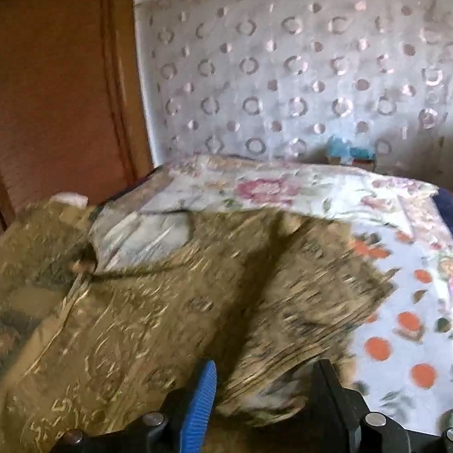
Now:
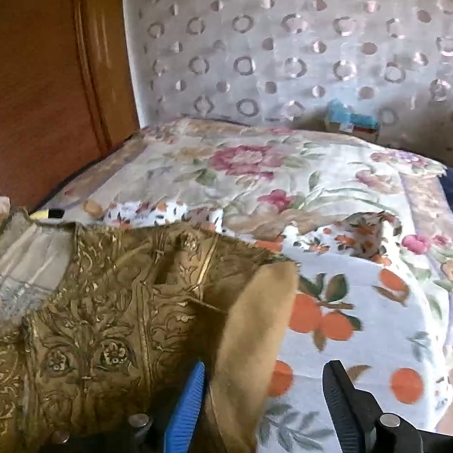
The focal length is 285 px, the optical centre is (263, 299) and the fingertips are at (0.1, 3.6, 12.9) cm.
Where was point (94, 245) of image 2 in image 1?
[211, 219]
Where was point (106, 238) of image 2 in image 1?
[220, 216]
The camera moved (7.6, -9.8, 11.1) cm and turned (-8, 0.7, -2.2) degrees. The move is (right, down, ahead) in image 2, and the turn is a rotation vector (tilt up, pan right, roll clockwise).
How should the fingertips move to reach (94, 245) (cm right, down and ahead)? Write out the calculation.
Match in image 1: (211, 219)
Lens distortion: too large to triangulate
Depth ≈ 21.9 cm
Right of the camera ≈ -15.1 cm
Down from the camera ≈ -4.9 cm
From the fingertips = (right, down, depth) - fingertips = (-15.1, -4.9, 21.9) - (0.1, 3.6, 12.9) = (-15.2, -8.5, 9.0) cm
Between the fingers? no
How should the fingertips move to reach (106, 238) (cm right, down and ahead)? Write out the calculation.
Match in image 1: (220, 216)
Lens distortion: too large to triangulate
Depth ≈ 22.5 cm
Right of the camera ≈ -14.2 cm
Down from the camera ≈ -5.6 cm
From the fingertips = (right, down, depth) - fingertips = (-14.2, -5.6, 22.5) - (0.1, 3.6, 12.9) = (-14.3, -9.2, 9.6) cm
Between the fingers? no
